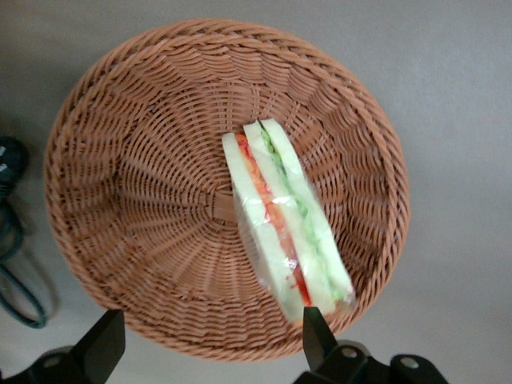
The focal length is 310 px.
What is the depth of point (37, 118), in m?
0.29
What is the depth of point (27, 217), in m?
0.32
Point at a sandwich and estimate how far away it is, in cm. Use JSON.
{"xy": [290, 232], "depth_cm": 22.1}
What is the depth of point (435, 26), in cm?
24.3
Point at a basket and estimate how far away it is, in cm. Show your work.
Position in the image: (139, 202)
Endpoints: (162, 345), (290, 34)
Apparent size = √((290 - 162)² + (345 - 34)²) = 336 px
Real size ≈ 28.1 cm
Distance from the camera = focal length · real size / apparent size = 310 · 28.1 / 336 = 25.9 cm
